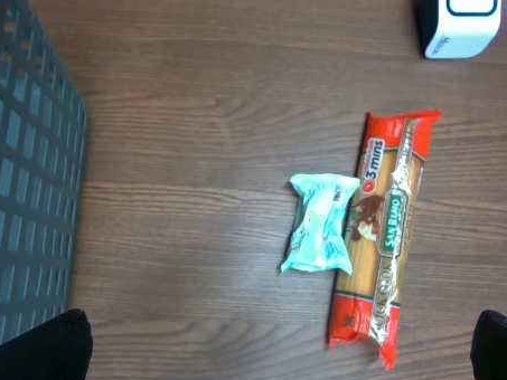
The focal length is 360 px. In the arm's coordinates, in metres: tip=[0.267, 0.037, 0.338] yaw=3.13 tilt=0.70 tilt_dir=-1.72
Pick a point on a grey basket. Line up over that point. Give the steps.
Grey basket: at (1, 116)
Going straight down, the gripper lands at: (242, 297)
Gap right in the image ≈ -0.179 m
Gap up in the image ≈ 0.127 m
Image right, in the arm's axes = (cos(yaw), sin(yaw)) = (cos(3.13), sin(3.13)) = (-1.000, 0.012)
Image up, in the arm's axes = (-sin(yaw), cos(yaw)) = (-0.012, -1.000)
Move = gap right × image right + gap up × image up = -0.179 × (-1.000, 0.012) + 0.127 × (-0.012, -1.000) = (0.177, -0.129) m
New position = tip + move = (0.267, 0.037) + (0.177, -0.129) = (0.444, -0.092) m
Length of the move = √(0.177² + (-0.129)²) = 0.219 m
Lined up before moving (within 0.02 m)? 0.219 ≥ 0.02, so no
